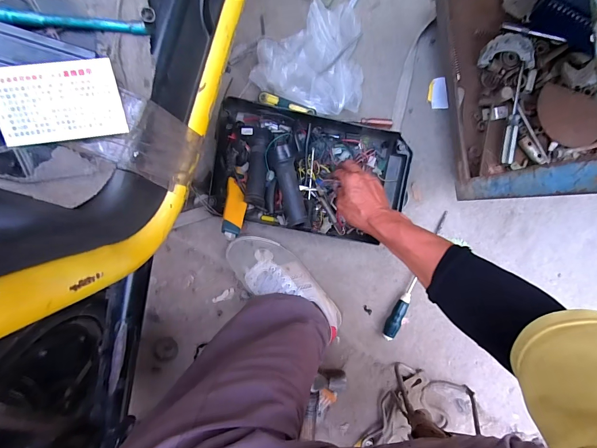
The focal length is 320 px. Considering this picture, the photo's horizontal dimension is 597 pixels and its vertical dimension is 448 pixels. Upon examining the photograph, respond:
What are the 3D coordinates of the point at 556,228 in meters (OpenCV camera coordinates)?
(0.554, 0.011, 0.646)

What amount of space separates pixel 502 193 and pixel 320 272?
35.8cm

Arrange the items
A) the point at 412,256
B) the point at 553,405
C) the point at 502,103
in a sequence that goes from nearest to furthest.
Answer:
the point at 553,405 < the point at 412,256 < the point at 502,103

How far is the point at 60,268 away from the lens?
0.239 m

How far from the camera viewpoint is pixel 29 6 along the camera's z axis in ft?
0.908

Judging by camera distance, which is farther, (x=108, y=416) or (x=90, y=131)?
(x=108, y=416)

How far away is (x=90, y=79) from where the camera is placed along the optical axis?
0.265 meters

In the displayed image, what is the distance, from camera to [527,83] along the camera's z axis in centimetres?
54.7

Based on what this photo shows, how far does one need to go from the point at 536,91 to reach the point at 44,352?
0.848 meters

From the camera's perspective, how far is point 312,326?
527mm

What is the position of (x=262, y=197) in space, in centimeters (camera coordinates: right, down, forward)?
(-6.0, -4.5, 56.5)

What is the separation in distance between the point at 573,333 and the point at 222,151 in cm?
54.5

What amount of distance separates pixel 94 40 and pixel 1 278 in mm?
197

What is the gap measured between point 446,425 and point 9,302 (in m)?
0.775

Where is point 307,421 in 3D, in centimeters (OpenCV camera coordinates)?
(2.0, 40.5, 63.9)

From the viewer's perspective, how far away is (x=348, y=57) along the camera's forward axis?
2.059ft

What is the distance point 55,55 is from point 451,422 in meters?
0.877

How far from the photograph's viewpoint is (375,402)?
0.669 metres

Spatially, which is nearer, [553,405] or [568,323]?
[553,405]

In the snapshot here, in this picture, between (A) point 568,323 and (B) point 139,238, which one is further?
(B) point 139,238

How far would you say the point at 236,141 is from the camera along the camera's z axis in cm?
59.6

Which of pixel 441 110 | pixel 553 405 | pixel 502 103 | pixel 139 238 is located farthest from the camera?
pixel 441 110

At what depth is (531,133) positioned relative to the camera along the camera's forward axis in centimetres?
55.4
